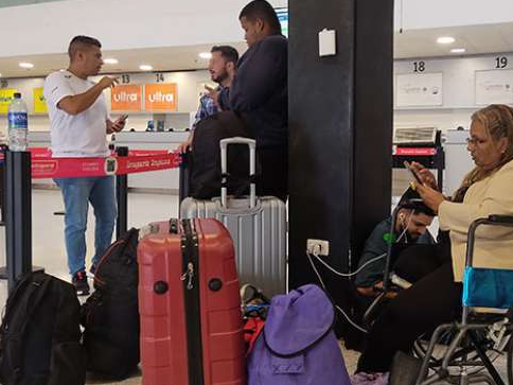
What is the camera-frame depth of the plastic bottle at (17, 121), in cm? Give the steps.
Opposite edges: (17, 92), (18, 151)
Real size parallel to the image plane: about 27.4 cm
Size in pixels = sqrt((18 - 17)^2 + (151 - 92)^2) = 59 px
Focal length: about 570 px
Depth = focal length * real size / size in pixels = 570 * 27.4 / 59 = 264.7 cm
